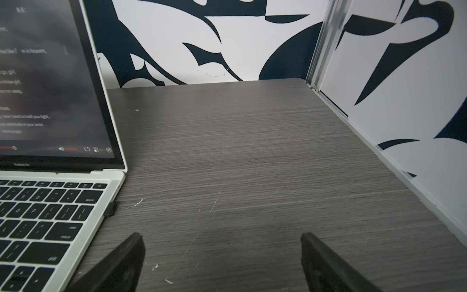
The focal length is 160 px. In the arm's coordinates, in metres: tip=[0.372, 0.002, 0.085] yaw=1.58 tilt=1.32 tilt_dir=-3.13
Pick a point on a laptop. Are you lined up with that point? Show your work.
Laptop: pixel (64, 164)
Going straight down, the gripper lands at: (225, 277)
Offset right in the image ~ -0.209 m
Offset up in the image ~ 0.104 m
Image right, in the arm's axes = (cos(yaw), sin(yaw)) = (cos(1.58), sin(1.58)) = (-0.009, 1.000)
Image up, in the arm's axes = (-sin(yaw), cos(yaw)) = (-1.000, -0.009)
Move = offset right * image right + offset up * image up = -0.209 * (-0.009, 1.000) + 0.104 * (-1.000, -0.009) = (-0.102, -0.210) m
Goal = tip + move = (0.372, 0.002) + (-0.102, -0.210) = (0.270, -0.208) m
Length of the move = sqrt((-0.102)**2 + (-0.210)**2) = 0.233 m
Lined up (within 0.02 m)? 0.233 >= 0.02, so no
